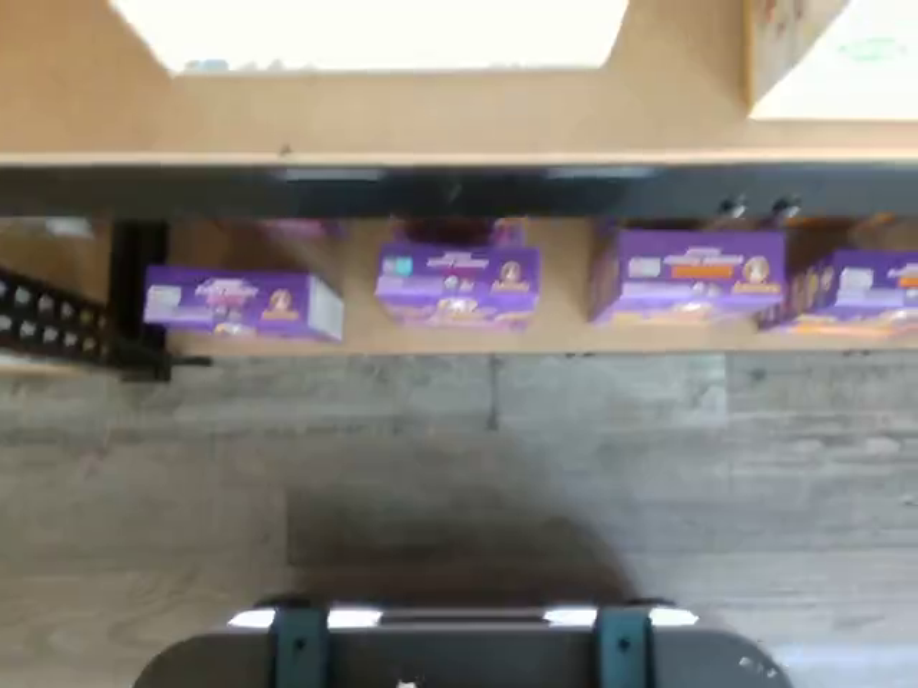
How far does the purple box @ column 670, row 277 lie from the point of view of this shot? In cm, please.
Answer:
approximately 74.2 cm
